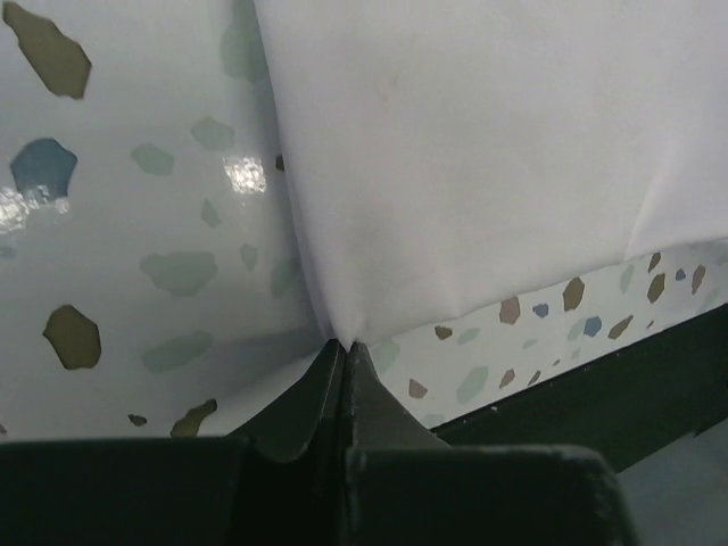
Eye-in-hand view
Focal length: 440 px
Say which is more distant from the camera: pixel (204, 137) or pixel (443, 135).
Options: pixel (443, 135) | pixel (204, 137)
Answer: pixel (443, 135)
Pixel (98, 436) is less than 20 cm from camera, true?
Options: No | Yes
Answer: Yes
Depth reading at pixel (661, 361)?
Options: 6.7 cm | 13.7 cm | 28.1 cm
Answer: 28.1 cm
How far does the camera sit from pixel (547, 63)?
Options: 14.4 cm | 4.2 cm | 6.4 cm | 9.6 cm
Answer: 14.4 cm
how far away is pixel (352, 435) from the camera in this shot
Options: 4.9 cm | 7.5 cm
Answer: 7.5 cm
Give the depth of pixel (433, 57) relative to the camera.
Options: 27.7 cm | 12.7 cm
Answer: 12.7 cm
